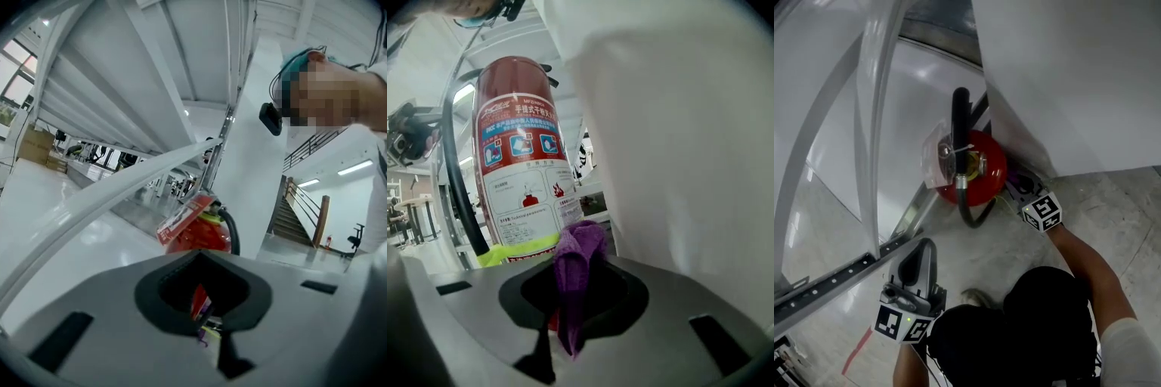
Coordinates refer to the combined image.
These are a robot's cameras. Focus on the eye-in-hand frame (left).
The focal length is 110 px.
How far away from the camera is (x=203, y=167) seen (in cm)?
51.0

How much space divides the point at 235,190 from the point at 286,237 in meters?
2.85

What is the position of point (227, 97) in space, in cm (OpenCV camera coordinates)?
(17.2, -51.0, 47.7)

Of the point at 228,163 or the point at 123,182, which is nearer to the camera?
the point at 123,182

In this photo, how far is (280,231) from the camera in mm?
2136

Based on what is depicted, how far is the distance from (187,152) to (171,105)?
92 mm

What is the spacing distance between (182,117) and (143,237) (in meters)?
0.53

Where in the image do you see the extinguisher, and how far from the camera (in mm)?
(198, 230), 198 mm

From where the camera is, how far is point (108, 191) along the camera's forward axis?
86mm

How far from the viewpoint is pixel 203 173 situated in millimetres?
518

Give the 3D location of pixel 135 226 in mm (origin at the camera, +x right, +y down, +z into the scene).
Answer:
(-328, 183, 592)

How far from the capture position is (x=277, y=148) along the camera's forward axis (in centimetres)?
32.3

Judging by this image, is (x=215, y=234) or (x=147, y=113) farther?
(x=147, y=113)

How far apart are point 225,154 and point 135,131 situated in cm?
36.0

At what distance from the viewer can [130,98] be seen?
20.1 centimetres

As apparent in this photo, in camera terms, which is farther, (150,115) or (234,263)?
(150,115)

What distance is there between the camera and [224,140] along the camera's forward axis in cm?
51.7

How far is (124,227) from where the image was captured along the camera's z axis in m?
0.55
